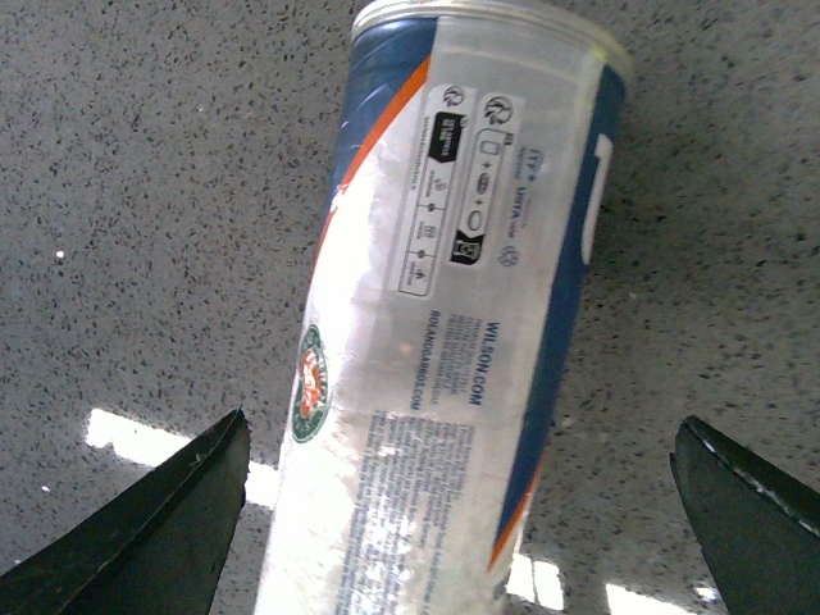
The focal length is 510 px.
With depth held fixed, what translation aligns the gripper with the can at (482, 103)?
A. right: 7mm / down: 54mm
B. right: 7mm / up: 54mm
B
At what distance from the camera does the can at (482, 103) appear?
A. 204mm
B. 59mm
C. 32mm
D. 110mm
D
